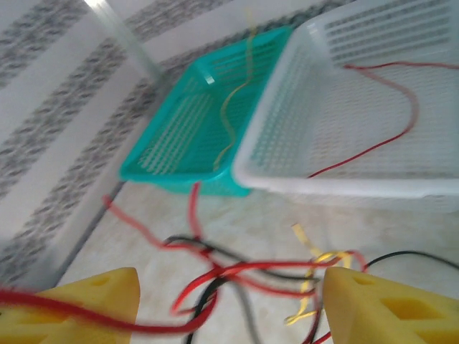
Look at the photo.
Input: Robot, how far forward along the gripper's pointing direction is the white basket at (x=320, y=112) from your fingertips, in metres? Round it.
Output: 0.40 m.
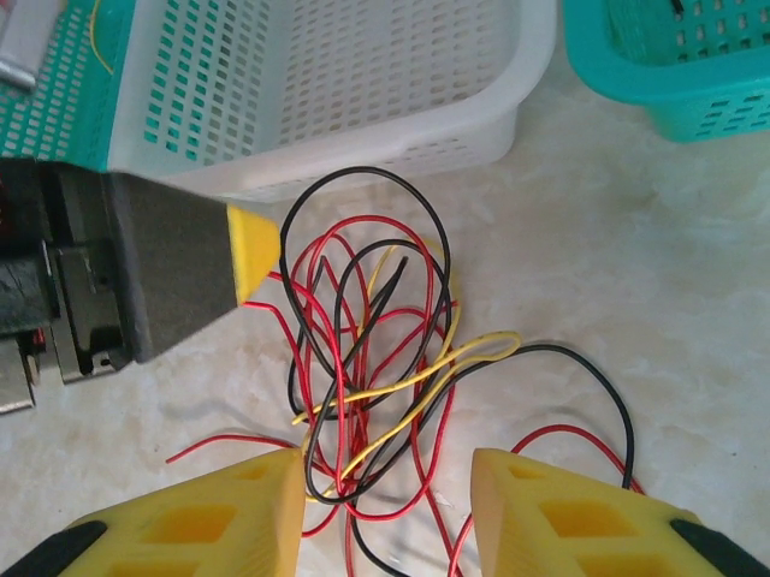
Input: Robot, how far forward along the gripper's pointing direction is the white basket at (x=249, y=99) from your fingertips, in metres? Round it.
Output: 0.33 m.
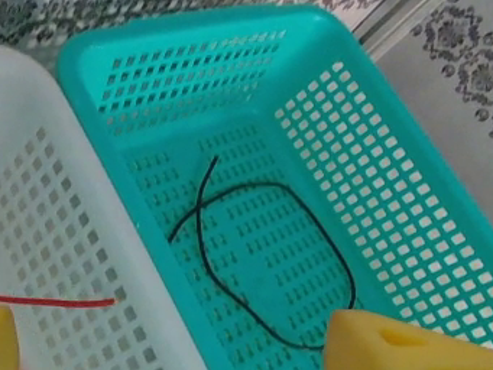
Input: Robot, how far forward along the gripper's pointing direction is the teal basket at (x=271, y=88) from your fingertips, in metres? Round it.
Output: 0.39 m.
